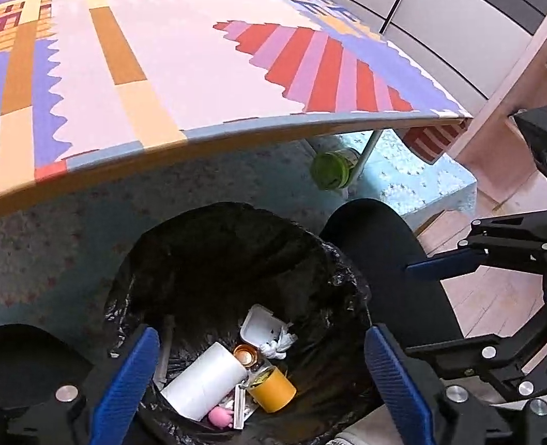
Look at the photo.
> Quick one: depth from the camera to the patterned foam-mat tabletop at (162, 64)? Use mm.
I'd estimate 223 mm.
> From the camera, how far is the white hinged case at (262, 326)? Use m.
Close to 0.403 m.
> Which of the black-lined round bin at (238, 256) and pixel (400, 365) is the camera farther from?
The more distant is the black-lined round bin at (238, 256).
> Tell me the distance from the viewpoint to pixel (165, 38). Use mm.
Around 253 mm.
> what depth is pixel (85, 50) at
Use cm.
I'd say 21.1 cm.
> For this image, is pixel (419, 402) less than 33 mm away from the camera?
No
